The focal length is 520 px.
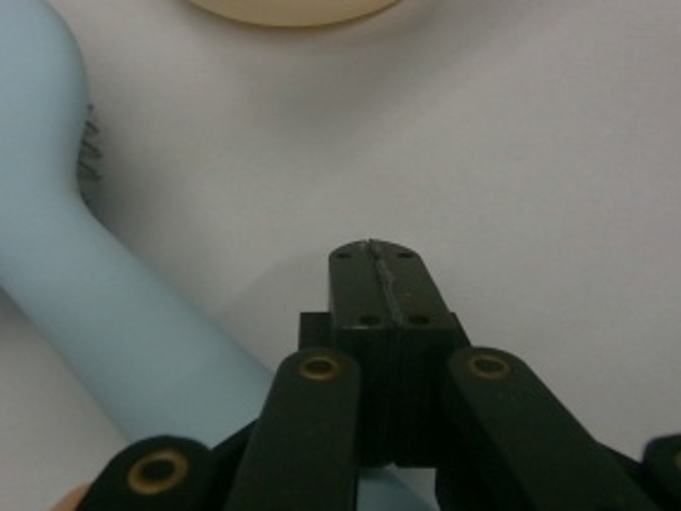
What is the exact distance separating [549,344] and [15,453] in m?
0.120

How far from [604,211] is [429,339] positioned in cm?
7.8

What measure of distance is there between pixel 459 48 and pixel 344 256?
0.290 feet

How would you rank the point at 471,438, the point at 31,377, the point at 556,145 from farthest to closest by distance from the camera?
1. the point at 556,145
2. the point at 31,377
3. the point at 471,438

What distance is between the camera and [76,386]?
115 millimetres

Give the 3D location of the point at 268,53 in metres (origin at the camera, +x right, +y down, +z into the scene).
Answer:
(-0.021, -0.060, 0.151)

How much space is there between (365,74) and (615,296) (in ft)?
0.289

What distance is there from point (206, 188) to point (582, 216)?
0.096 meters

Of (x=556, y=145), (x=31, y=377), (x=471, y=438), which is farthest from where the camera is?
(x=556, y=145)

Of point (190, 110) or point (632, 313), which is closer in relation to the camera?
point (632, 313)

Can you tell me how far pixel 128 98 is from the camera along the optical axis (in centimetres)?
14.6

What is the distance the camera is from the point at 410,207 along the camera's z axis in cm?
13.1

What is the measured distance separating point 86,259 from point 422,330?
0.065 metres

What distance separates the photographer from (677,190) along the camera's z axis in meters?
0.131

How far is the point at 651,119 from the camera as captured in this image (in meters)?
0.139

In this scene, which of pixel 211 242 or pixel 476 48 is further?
pixel 476 48

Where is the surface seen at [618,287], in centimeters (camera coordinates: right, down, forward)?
(6.5, 0.7, 12.2)

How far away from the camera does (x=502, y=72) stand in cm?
14.6

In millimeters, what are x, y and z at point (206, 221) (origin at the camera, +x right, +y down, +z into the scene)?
(-34, -9, 131)

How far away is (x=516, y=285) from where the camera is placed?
0.401 ft

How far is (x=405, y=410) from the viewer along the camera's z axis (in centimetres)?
7.7

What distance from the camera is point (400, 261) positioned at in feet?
0.307

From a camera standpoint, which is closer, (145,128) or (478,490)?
(478,490)
